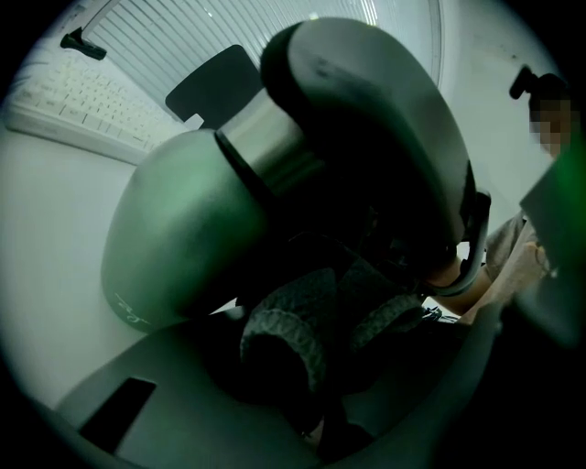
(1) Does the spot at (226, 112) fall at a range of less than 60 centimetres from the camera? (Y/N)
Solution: Y
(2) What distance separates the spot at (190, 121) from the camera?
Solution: The camera is 25.3 centimetres from the spot at (190, 121).
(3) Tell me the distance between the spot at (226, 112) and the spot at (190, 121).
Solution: Straight line: 9.9 centimetres.
